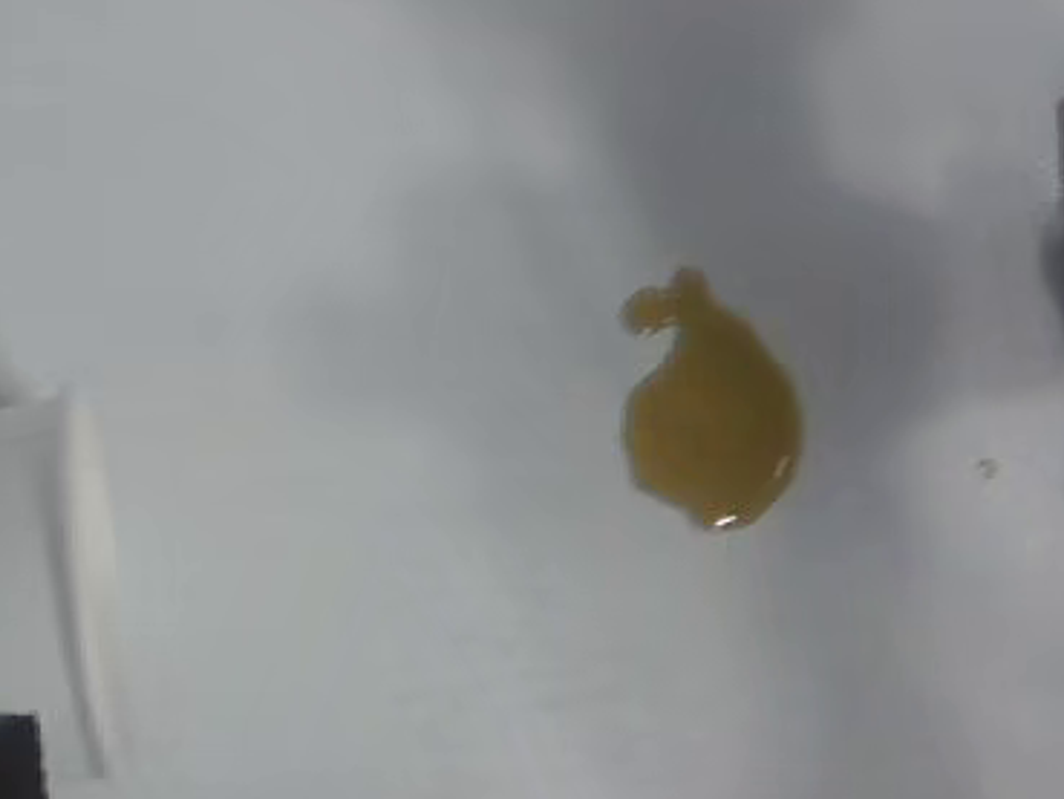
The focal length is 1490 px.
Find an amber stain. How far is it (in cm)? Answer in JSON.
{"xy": [716, 416], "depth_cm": 33.4}
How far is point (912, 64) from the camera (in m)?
0.351
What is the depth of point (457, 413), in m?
0.309
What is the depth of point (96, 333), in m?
0.279
